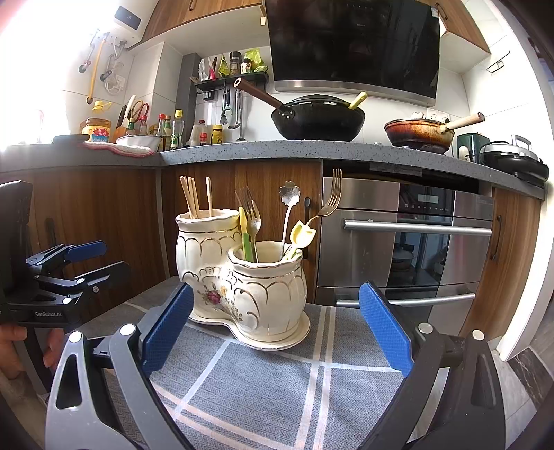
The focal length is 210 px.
farthest of the spot at pixel (x=367, y=72) and the spot at pixel (x=413, y=119) ... The spot at pixel (x=367, y=72).
farther from lens, the spot at pixel (x=107, y=187) or the spot at pixel (x=415, y=274) ... The spot at pixel (x=415, y=274).
the spot at pixel (x=107, y=187)–the spot at pixel (x=415, y=274) distance ... 83 cm.
nearer item, the spot at pixel (x=226, y=331) vs the spot at pixel (x=359, y=178) ... The spot at pixel (x=226, y=331).
the spot at pixel (x=306, y=221) z-depth ... 50 cm.
estimated 3D distance, the spot at pixel (x=413, y=119) to the spot at pixel (x=367, y=72) ... 42 cm.
